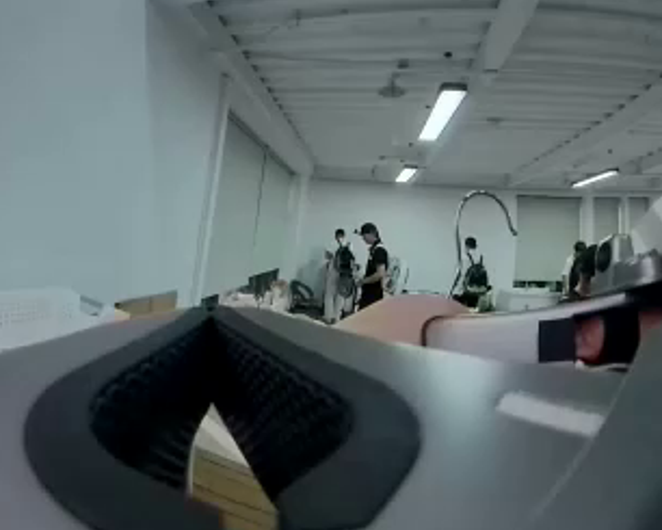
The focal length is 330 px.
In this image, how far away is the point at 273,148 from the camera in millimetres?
4172

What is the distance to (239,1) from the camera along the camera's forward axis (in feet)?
5.093

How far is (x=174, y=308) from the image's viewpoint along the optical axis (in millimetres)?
2108

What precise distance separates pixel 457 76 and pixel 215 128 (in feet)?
6.867

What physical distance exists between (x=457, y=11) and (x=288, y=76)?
5.074ft

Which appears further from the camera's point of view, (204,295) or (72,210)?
(204,295)

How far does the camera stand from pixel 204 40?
1665 millimetres

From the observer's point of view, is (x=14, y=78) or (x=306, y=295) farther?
(x=306, y=295)

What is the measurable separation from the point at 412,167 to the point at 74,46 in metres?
4.755

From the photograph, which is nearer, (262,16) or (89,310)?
(89,310)

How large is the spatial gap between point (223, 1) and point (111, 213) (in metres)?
1.536

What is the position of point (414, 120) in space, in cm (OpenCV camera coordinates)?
(101.6, -155.9, 357.7)

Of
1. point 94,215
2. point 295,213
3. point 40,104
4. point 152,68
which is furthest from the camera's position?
point 295,213

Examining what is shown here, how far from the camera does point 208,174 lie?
2.258 meters

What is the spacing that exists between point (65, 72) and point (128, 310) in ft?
4.195

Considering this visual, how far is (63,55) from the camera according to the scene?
2.524 ft

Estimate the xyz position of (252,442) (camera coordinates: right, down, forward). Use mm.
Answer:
(-22, 58, 105)

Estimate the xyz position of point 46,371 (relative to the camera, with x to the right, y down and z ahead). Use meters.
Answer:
(-0.062, 0.031, 0.060)

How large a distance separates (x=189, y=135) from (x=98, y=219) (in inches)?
36.65

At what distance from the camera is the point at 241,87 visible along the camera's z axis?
2434 mm

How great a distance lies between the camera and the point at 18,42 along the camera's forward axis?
0.566 m

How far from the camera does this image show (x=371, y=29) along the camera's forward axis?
6.293 ft

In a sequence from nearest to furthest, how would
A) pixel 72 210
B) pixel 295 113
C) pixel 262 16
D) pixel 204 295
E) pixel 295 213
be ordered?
pixel 72 210
pixel 262 16
pixel 204 295
pixel 295 113
pixel 295 213
